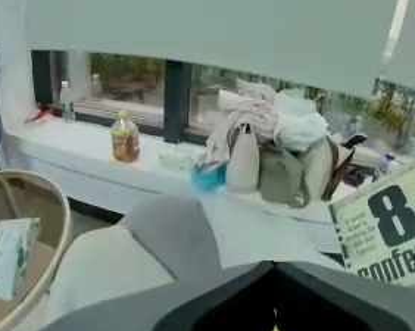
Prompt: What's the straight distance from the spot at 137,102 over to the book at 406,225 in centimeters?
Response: 143.2 centimeters

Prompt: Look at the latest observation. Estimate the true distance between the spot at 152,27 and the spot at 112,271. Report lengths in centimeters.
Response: 83.1 centimeters

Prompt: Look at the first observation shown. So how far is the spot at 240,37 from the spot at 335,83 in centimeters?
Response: 39.8 centimeters

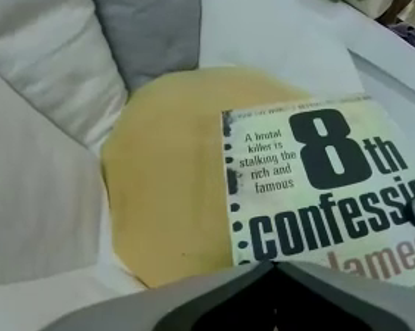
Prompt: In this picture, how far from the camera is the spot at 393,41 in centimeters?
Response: 36.1 centimeters

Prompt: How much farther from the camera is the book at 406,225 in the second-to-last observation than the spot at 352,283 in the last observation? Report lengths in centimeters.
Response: 13.9 centimeters

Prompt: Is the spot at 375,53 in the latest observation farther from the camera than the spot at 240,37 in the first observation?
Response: no

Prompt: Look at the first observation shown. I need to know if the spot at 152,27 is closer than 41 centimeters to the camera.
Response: no

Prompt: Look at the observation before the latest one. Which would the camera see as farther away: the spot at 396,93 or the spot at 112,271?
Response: the spot at 396,93

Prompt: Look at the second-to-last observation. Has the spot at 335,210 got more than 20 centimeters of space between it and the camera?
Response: yes

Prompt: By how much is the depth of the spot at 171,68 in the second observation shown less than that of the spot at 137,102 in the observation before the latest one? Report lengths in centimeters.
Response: 104.2 centimeters

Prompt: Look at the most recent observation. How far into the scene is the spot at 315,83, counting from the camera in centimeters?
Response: 34.3 centimeters

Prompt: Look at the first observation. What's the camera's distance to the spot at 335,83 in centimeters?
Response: 71.1 centimeters

